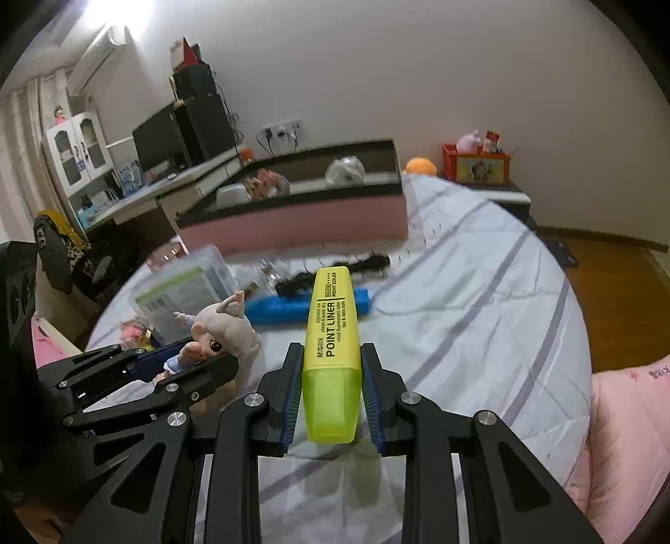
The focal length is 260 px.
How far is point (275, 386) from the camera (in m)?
0.085
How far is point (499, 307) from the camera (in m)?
0.150
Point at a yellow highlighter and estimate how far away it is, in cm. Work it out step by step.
Pixel: (331, 359)
Endpoints: (303, 355), (359, 355)
Apparent size = 359 - 303 = 56 px
True size ≈ 2.4 cm
Depth = focal length · true size / apparent size = 260 · 2.4 / 56 = 11.1 cm
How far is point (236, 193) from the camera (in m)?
0.317
